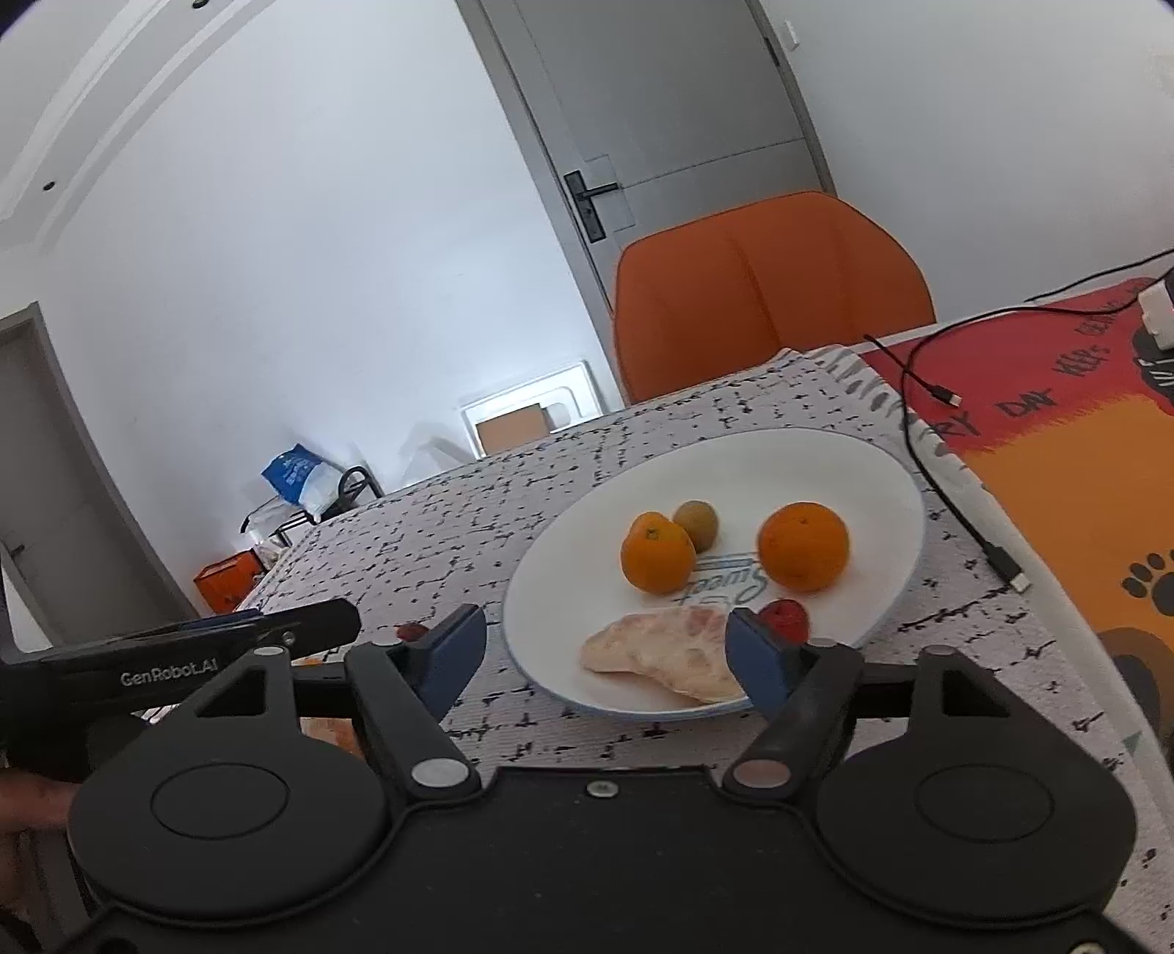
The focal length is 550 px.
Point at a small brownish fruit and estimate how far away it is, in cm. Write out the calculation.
Pixel: (695, 523)
Edges: (684, 502), (714, 542)
Apparent span = √((714 − 684)² + (542 − 502)²) = 50 px
Physical span ≈ 2.7 cm
Depth = focal length × physical span / apparent span = 550 × 2.7 / 50 = 29.7 cm
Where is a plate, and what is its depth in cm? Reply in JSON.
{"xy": [881, 470], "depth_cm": 24.3}
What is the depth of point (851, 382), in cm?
40.6
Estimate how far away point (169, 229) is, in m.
1.516
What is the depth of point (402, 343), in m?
1.768
